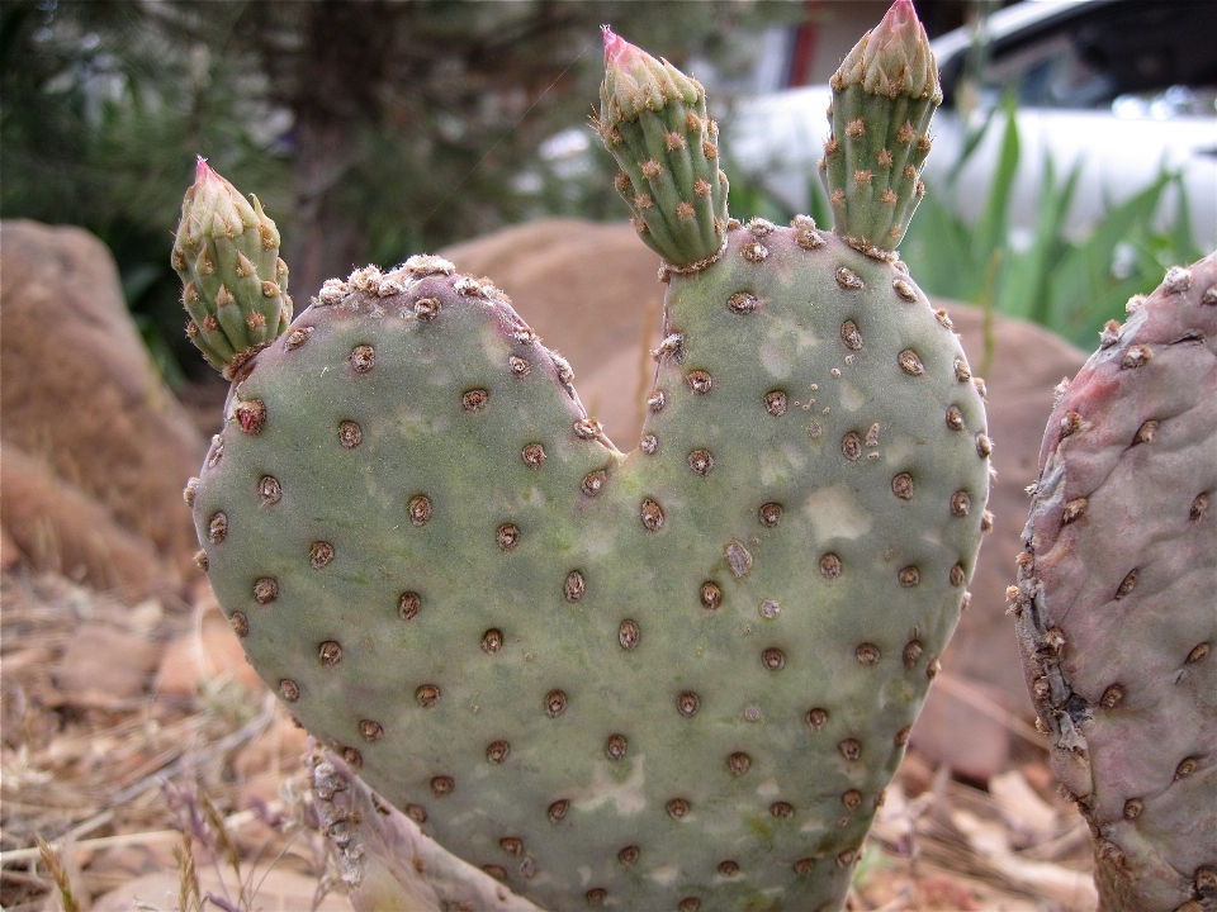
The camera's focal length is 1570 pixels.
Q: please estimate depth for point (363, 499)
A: 22.4 cm
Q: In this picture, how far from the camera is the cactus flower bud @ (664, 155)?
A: 21.8 cm
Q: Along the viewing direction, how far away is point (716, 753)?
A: 23.4 cm
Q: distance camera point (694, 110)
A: 21.8 cm
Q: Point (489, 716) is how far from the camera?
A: 23.0 cm
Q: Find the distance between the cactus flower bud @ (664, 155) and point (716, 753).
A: 8.8 cm
